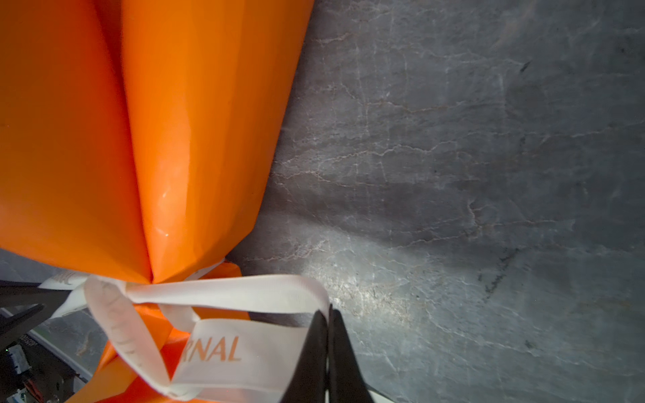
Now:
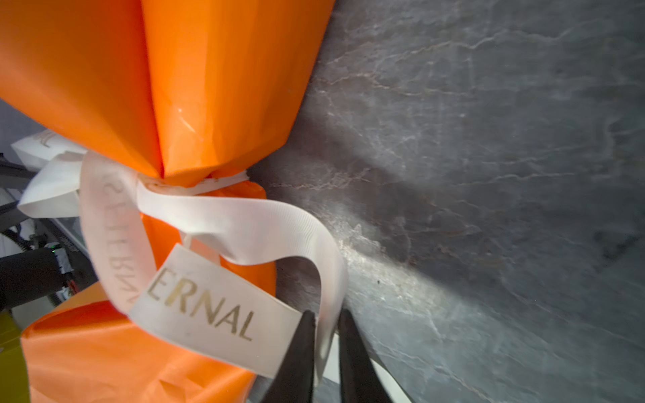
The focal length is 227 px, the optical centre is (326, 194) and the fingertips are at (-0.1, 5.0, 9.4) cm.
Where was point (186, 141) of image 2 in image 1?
[172, 254]
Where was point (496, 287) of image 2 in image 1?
[426, 323]
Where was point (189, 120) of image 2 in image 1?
[174, 238]
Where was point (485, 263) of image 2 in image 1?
[416, 306]
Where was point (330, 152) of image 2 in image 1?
[292, 229]
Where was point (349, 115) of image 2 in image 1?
[303, 201]
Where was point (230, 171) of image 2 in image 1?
[208, 263]
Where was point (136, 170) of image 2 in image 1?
[130, 282]
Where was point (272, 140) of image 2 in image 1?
[241, 231]
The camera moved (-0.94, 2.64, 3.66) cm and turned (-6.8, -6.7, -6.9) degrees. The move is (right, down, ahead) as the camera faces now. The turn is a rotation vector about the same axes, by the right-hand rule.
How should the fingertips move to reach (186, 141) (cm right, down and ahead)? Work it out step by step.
Match in image 1: (172, 254)
Lens distortion: small, but non-square pixels can throw off triangulation
Depth by eye ≈ 9.2 cm
Right of the camera = (x - centre x) × depth / focal length = (186 - 326) × 9.2 / 227 = -5.7 cm
Down from the camera = (y - centre y) × depth / focal length = (141 - 194) × 9.2 / 227 = -2.1 cm
From the fingertips = (right, down, depth) - fingertips = (-5.7, -2.1, 9.2) - (-0.1, 5.0, 9.4) = (-5.6, -7.1, -0.2) cm
If I closed now, would that point be between the fingertips? no
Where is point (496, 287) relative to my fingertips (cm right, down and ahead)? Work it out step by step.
Match in image 1: (426, 323)
Lens distortion: small
Without the rotation = (426, 323) rotated by (6.8, 6.7, 6.9) degrees = (437, 308)
Shift in x = 437 - 496 = -59 px
Pixels from centre = 437 - 326 = 111 px
Depth = (focal length × move right - pixels from centre × move ahead) / shift = (227 × (-0.94) - 111 × 3.66) / (-59) = (-213.38 - 406.26) / (-59) = -619.64 / (-59) = 10.5 cm
Right of the camera ≈ 7.9 cm
Down from the camera ≈ 4.1 cm
From the fingertips = (right, down, depth) - fingertips = (7.9, 4.1, 10.5) - (-0.1, 5.0, 9.4) = (8.0, -0.9, 1.1) cm
If I closed now, would that point be between the fingertips? no
